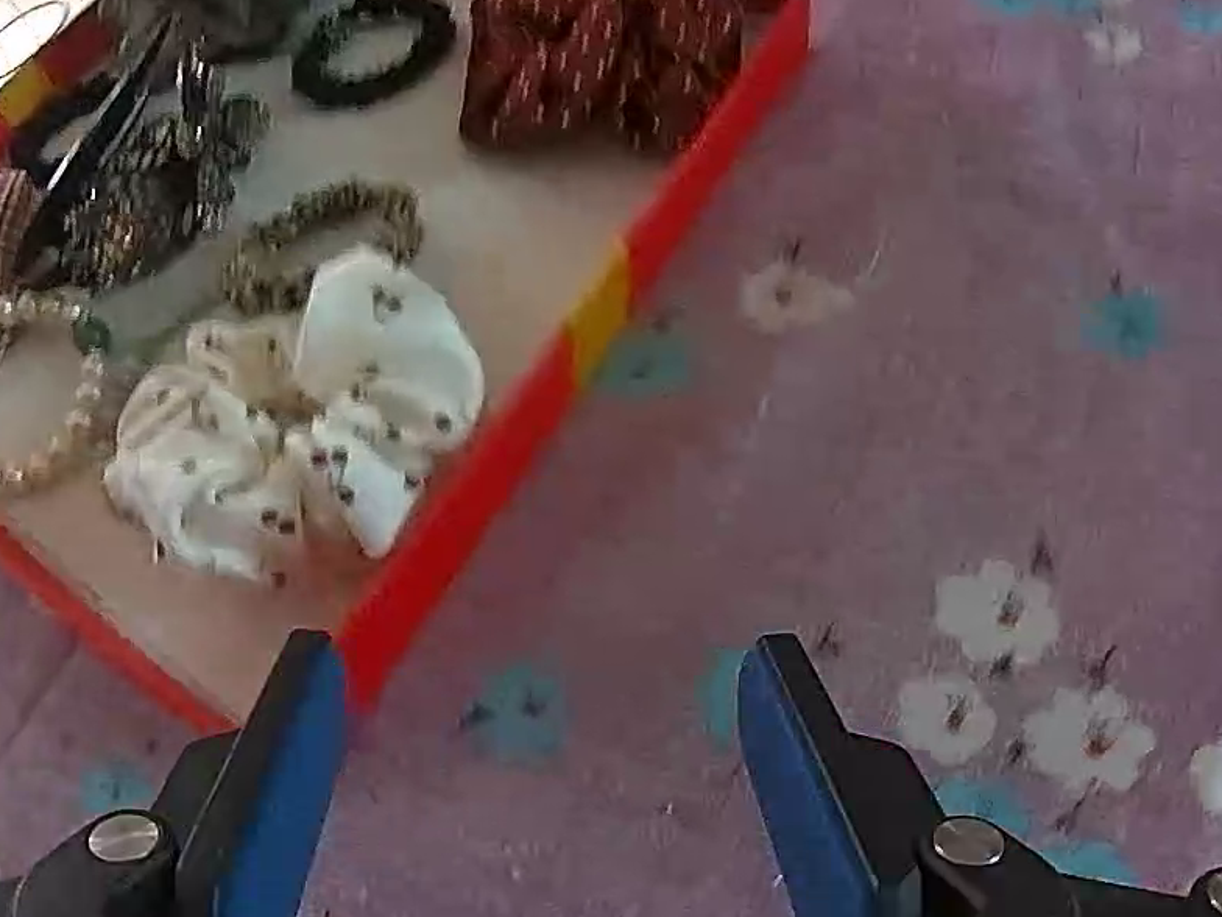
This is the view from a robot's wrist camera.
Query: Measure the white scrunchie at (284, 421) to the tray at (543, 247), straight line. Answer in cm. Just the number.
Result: 8.6
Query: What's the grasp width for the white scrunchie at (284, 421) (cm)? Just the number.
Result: 7.9
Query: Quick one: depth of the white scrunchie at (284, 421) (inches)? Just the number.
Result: 8.4
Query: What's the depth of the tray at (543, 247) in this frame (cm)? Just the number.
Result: 25.6
